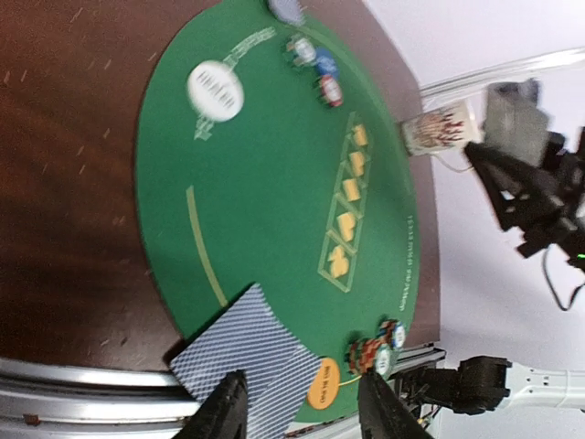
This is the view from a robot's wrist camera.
how far r the fingers from the blue chip at pixel (325, 66)
[A] 34 cm
[B] 58 cm
[C] 99 cm
[D] 168 cm
-> [A] 34 cm
